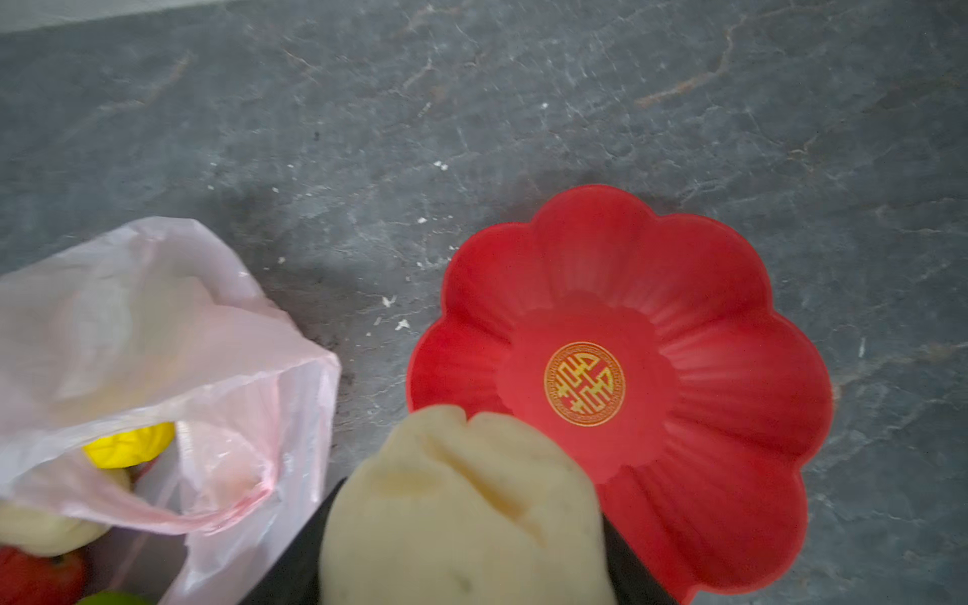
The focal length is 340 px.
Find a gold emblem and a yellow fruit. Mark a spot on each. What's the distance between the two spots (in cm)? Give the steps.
Gold emblem: pixel (583, 372), depth ~ 26.5 cm
Yellow fruit: pixel (122, 450), depth ~ 25.8 cm
Gap across the image ~ 35.7 cm
Depth gap = 26.5 - 25.8 = 0.7 cm
Straight-line distance = sqrt(gap across the image**2 + depth gap**2) = sqrt(35.7**2 + 0.7**2) = 35.7 cm
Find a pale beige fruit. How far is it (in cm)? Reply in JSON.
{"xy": [62, 530], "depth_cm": 24.4}
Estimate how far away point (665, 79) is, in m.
0.305
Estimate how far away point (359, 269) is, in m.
0.308
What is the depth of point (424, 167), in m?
0.319
